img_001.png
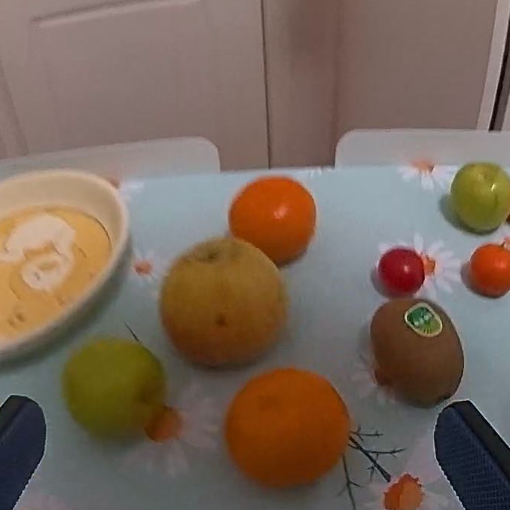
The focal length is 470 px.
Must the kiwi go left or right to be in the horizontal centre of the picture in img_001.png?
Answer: left
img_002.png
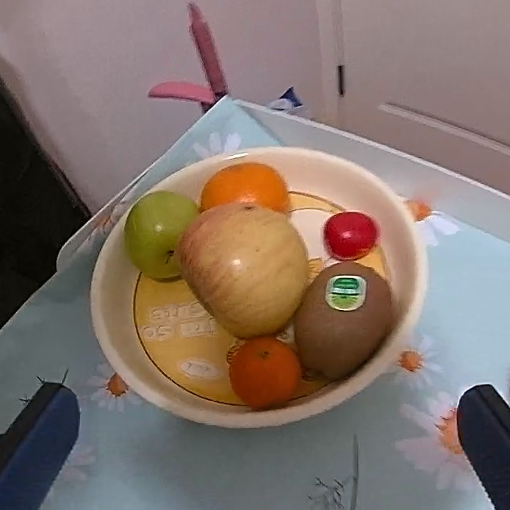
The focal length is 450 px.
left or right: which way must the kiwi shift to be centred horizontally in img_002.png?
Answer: left
